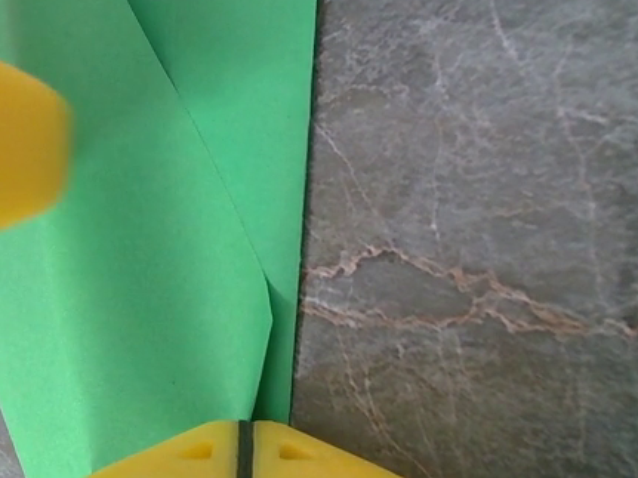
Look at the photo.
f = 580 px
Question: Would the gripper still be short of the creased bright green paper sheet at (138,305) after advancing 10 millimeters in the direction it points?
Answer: Yes.

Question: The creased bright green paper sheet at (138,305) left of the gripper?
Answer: Yes.

